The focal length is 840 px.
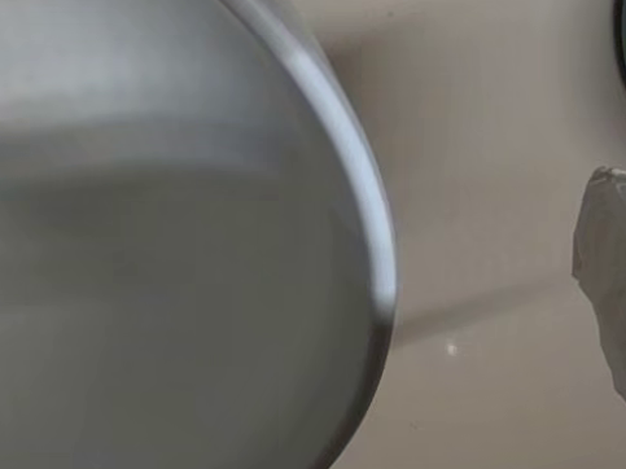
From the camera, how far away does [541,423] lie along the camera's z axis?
0.304m

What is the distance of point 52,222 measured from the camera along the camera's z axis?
14.4 cm

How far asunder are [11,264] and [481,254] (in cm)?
15.3

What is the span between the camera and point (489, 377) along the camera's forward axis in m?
0.285

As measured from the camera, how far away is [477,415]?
0.293 meters

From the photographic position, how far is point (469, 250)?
25.6 centimetres

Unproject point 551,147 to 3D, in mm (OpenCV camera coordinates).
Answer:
(65, -24, 246)

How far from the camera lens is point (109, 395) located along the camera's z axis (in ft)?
0.448

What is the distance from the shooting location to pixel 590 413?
309mm

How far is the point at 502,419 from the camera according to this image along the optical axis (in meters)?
0.297

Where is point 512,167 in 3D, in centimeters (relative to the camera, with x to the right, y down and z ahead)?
(5.5, -1.9, 24.5)

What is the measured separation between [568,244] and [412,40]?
0.290ft

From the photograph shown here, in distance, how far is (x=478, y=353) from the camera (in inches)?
10.94

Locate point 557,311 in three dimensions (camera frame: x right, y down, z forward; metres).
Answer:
(0.077, 0.025, 0.279)

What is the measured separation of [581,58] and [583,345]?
0.102 meters
